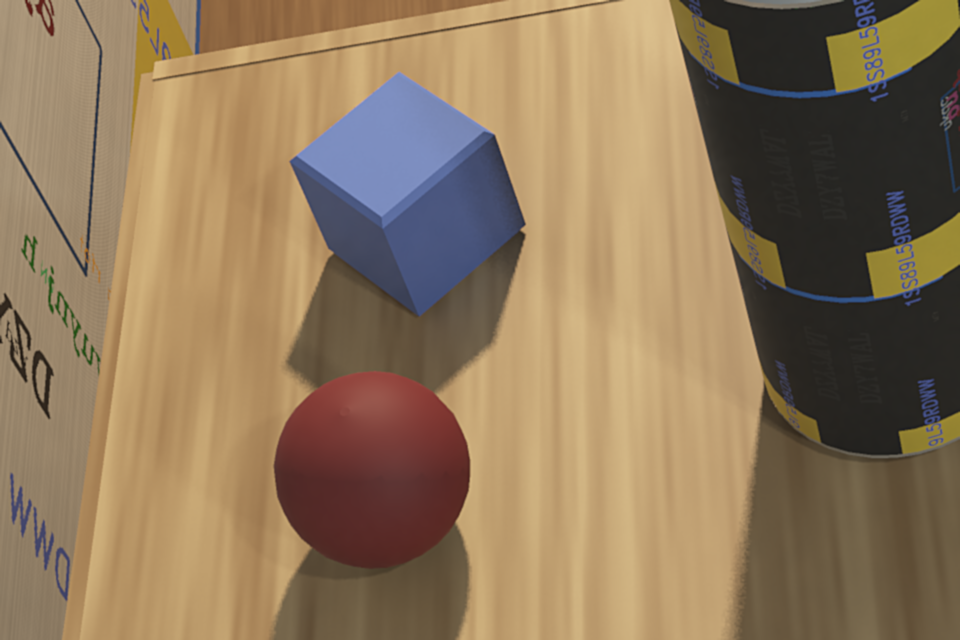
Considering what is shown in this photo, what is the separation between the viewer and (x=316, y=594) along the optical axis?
19.45 inches

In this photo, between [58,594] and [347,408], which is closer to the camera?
[347,408]

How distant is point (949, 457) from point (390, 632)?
0.117 metres

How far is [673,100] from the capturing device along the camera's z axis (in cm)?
55.8

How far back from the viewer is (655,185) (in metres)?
0.543

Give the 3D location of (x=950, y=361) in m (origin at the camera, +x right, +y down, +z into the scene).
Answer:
(0.090, 0.008, 0.456)

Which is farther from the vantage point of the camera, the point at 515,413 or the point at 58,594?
the point at 58,594

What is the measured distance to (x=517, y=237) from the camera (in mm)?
543

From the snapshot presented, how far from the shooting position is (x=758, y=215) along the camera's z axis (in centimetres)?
43.1

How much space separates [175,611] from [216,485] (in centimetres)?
3.2

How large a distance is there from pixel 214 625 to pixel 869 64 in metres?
0.189

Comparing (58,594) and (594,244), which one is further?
(58,594)

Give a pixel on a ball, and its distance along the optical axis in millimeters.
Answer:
(372, 470), 465 millimeters

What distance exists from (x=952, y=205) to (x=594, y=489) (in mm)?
106

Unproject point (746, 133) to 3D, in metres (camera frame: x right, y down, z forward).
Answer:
(0.046, -0.032, 0.413)

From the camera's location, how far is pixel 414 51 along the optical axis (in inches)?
23.22

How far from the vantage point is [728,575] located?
0.473 meters

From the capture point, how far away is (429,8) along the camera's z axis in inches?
46.31
